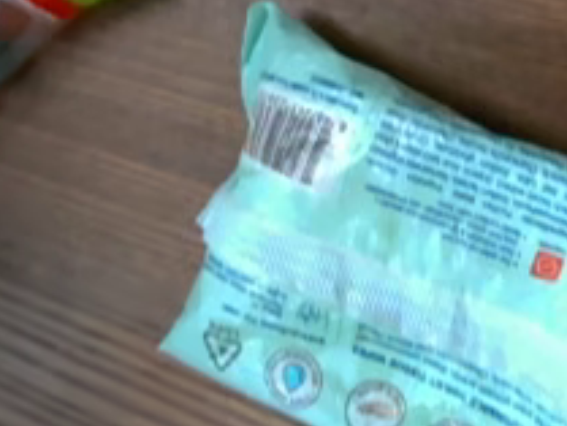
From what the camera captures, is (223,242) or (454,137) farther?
(223,242)

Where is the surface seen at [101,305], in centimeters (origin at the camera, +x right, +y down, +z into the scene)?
(-4.9, 2.5, 24.7)

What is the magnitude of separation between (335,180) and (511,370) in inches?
1.94

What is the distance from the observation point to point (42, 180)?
249 millimetres

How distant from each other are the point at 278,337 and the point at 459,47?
71 millimetres

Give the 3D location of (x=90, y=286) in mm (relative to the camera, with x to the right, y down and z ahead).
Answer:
(-52, 20, 248)

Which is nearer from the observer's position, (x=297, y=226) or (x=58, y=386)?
(x=297, y=226)

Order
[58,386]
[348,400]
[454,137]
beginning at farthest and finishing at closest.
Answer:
[58,386] → [348,400] → [454,137]

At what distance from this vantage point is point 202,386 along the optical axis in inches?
9.25

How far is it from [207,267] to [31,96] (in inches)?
3.42

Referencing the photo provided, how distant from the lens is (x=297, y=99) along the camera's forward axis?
0.573 feet

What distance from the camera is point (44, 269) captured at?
0.256 metres

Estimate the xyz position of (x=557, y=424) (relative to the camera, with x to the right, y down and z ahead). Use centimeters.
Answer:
(5.1, 3.9, 15.6)

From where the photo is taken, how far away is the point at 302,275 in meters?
0.176

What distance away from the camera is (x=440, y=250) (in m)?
0.165

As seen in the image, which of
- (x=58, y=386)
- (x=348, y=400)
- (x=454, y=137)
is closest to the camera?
(x=454, y=137)

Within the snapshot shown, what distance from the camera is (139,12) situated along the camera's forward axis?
0.223 meters

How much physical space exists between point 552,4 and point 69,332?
160mm

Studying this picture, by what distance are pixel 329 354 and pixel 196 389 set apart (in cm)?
6.8

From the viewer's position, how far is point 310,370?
182mm

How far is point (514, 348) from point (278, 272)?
49mm

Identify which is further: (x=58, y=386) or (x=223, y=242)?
(x=58, y=386)

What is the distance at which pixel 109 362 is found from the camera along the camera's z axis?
0.820ft
